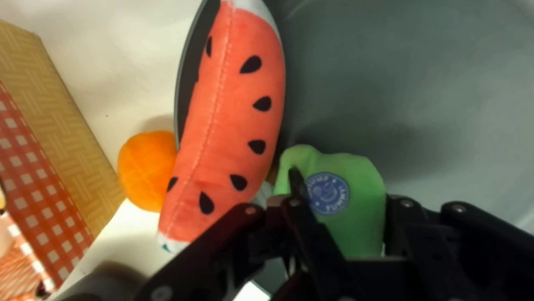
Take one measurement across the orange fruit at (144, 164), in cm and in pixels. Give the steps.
True size ≈ 5.0 cm
Endpoints: (135, 205), (153, 131)
Apparent size = √((153 − 135)² + (205 − 131)²) = 76 px
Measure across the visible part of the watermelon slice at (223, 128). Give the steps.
True size ≈ 5.0 cm
Endpoints: (186, 118), (276, 142)
Apparent size = √((276 − 186)² + (142 − 118)²) = 93 px
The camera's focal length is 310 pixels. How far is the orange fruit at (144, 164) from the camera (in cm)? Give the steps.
Depth = focal length × true size / apparent size = 310 × 5.0 / 76 = 20.4 cm
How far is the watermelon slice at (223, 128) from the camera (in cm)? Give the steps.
Depth = focal length × true size / apparent size = 310 × 5.0 / 93 = 16.7 cm
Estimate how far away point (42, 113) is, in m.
0.20
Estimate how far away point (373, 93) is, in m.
0.18
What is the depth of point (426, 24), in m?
0.16
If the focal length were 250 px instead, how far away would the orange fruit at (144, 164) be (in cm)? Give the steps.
Depth = focal length × true size / apparent size = 250 × 5.0 / 76 = 16.4 cm
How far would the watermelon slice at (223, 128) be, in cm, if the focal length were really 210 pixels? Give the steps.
Depth = focal length × true size / apparent size = 210 × 5.0 / 93 = 11.3 cm
